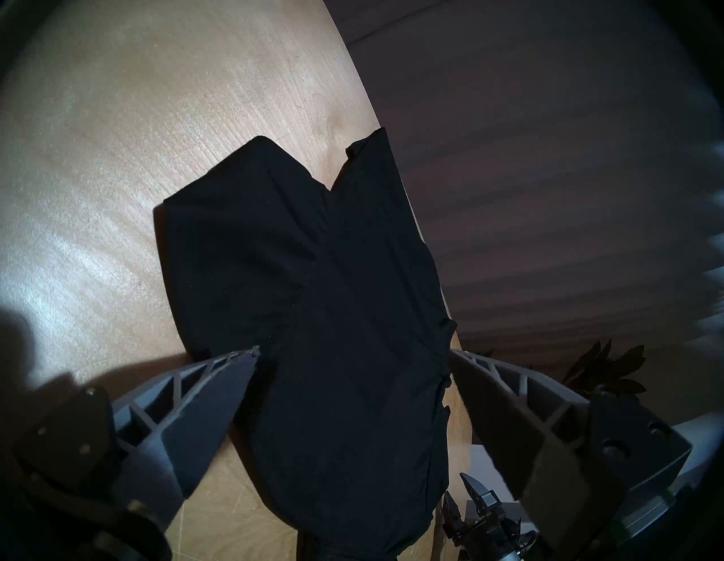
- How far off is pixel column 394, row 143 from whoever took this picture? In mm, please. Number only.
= 1001
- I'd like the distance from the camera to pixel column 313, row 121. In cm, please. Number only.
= 27.8
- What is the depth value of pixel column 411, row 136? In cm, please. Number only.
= 96.7
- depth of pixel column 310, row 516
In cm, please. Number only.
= 17.1
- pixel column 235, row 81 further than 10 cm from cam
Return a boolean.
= True
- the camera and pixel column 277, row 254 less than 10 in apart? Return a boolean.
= True
